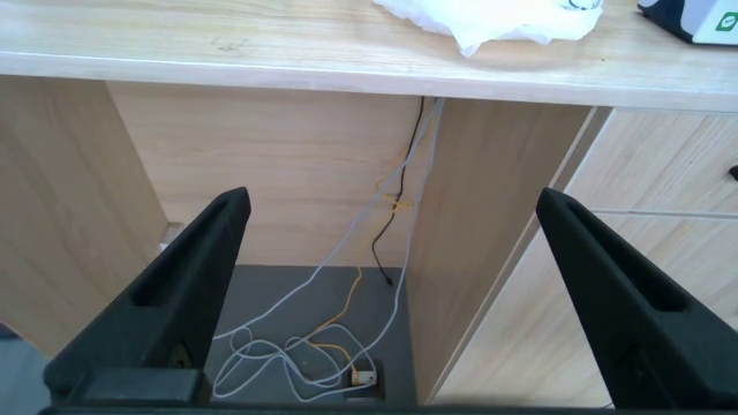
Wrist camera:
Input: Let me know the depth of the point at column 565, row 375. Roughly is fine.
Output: 81cm
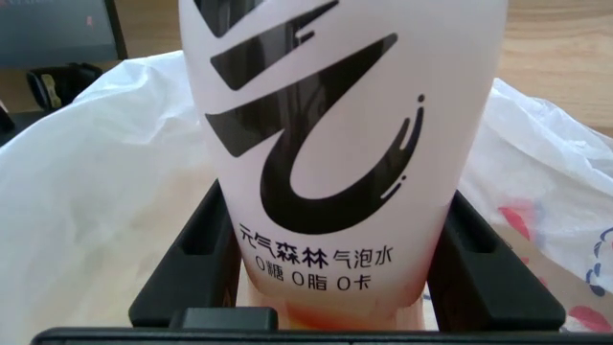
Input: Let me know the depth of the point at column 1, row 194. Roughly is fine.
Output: 8cm
